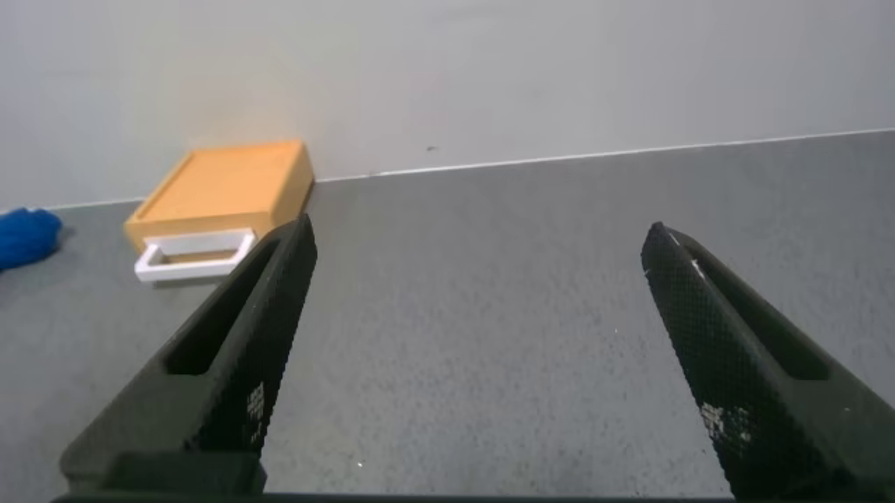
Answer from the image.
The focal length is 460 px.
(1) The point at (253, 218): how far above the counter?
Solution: 70 millimeters
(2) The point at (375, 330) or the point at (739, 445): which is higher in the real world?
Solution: the point at (739, 445)
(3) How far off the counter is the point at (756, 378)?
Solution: 308 millimeters
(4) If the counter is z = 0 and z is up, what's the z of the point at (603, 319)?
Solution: 0 millimeters
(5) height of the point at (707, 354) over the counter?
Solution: 299 millimeters
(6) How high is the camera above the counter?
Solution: 379 millimeters
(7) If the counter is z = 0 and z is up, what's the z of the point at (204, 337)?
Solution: 320 millimeters
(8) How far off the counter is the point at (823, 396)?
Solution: 311 millimeters
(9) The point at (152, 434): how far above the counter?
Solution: 324 millimeters
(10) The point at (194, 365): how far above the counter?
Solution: 318 millimeters
